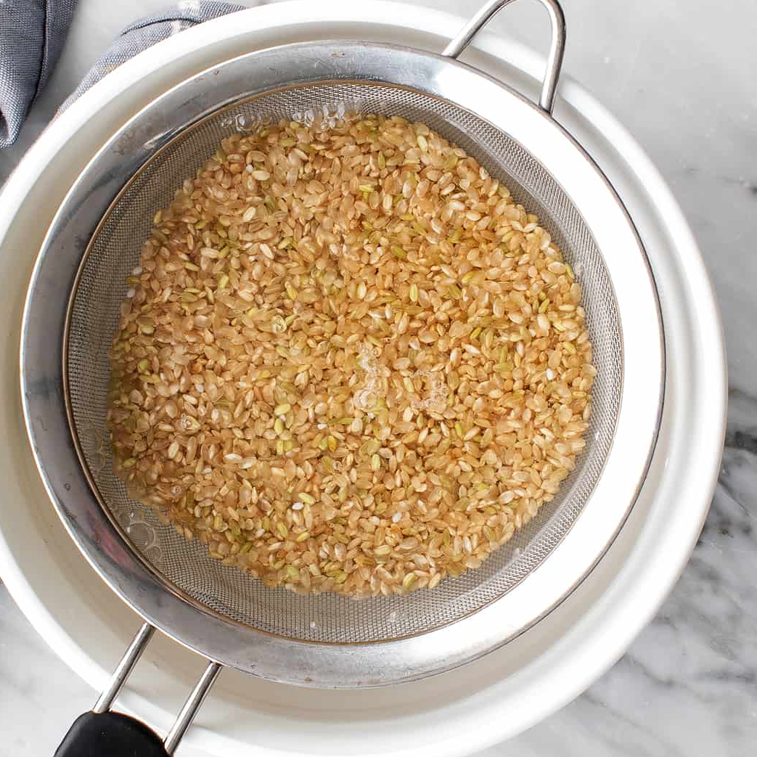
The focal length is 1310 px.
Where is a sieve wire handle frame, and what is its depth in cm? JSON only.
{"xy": [554, 42], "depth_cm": 36.0}
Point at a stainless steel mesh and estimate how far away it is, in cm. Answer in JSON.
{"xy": [197, 557], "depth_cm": 43.3}
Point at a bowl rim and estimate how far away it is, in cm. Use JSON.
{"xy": [580, 639], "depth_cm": 39.8}
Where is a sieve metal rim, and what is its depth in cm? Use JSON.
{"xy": [98, 530], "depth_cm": 40.5}
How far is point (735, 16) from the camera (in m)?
0.460
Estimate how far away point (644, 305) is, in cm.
38.5
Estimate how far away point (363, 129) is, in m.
0.429
